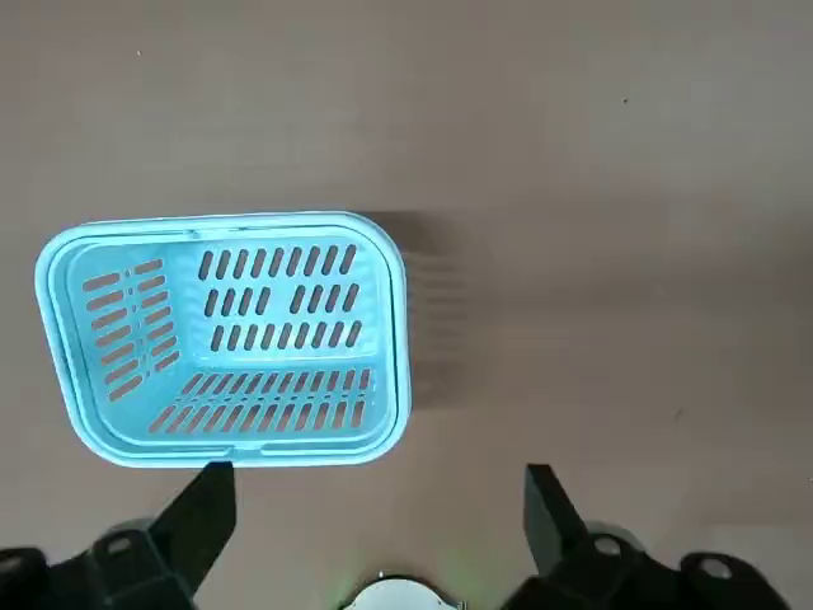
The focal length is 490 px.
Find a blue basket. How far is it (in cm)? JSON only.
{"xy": [241, 339], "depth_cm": 62.7}
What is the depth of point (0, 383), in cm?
65.5
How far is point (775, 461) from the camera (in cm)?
65.5
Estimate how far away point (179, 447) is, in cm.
48.0
